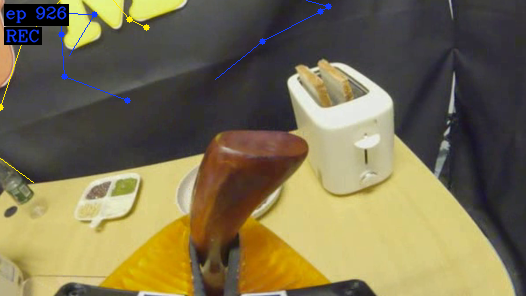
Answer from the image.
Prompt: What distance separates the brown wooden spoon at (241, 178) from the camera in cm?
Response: Measured from the camera, the brown wooden spoon at (241, 178) is 8.7 centimeters away.

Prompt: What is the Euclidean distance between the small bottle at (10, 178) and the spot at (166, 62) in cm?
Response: Between the small bottle at (10, 178) and the spot at (166, 62), the distance is 52.3 centimeters.

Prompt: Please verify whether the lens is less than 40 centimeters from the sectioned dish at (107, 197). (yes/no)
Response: No

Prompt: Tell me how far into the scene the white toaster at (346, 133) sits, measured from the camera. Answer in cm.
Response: The distance between the lens and the white toaster at (346, 133) is 37.8 centimeters.

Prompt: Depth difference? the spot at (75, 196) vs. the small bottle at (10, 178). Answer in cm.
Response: The spot at (75, 196) is more remote from the camera than the small bottle at (10, 178) by 13.7 centimeters.

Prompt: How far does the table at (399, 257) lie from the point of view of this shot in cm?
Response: The camera sees the table at (399, 257) at a depth of 33.1 centimeters.

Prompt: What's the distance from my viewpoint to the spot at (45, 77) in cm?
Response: Relative to the camera, the spot at (45, 77) sits at a depth of 60.2 centimeters.

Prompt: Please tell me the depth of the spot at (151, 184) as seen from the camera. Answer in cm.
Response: The spot at (151, 184) appears at a camera distance of 60.3 centimeters.

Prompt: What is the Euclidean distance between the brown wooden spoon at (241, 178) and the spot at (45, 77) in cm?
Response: distance from the brown wooden spoon at (241, 178) to the spot at (45, 77) is roughly 81.8 centimeters

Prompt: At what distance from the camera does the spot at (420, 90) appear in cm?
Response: The z-distance from the camera to the spot at (420, 90) is 77.5 centimeters.

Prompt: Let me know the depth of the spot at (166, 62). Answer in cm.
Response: In camera coordinates, the spot at (166, 62) has a depth of 65.1 centimeters.

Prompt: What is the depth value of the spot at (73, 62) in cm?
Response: From the lens, the spot at (73, 62) is about 60.5 centimeters away.

